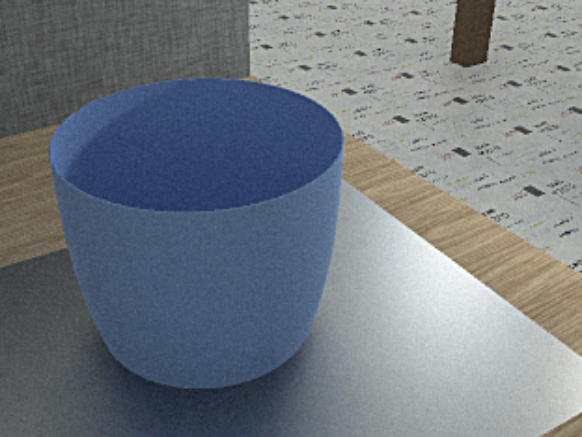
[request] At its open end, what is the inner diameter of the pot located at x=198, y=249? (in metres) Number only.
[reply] 0.24
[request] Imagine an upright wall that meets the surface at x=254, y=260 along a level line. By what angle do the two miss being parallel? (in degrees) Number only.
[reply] 2
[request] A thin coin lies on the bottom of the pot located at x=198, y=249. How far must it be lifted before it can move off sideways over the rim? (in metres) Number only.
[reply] 0.19
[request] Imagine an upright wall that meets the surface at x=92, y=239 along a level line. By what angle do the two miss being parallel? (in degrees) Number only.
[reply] 2
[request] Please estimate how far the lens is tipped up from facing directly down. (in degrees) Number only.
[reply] 57
